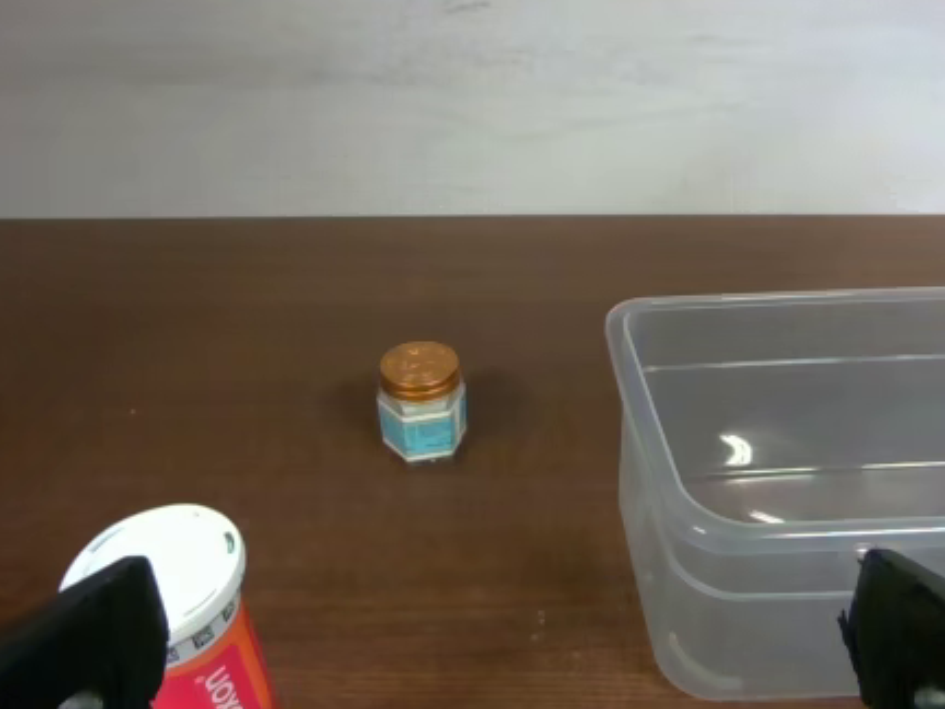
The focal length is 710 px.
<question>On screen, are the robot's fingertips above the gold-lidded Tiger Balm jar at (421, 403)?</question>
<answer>no</answer>
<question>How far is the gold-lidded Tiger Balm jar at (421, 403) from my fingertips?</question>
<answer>about 24.8 centimeters</answer>
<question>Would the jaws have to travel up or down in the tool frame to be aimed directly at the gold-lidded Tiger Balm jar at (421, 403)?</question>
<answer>down</answer>
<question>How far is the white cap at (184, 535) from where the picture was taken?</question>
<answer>about 16.3 centimeters</answer>
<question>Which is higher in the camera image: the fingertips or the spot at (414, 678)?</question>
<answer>the fingertips</answer>
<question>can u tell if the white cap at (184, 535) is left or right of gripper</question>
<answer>left</answer>
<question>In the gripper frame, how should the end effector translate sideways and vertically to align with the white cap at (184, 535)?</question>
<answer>7.5 centimeters left, then 4.0 centimeters down</answer>
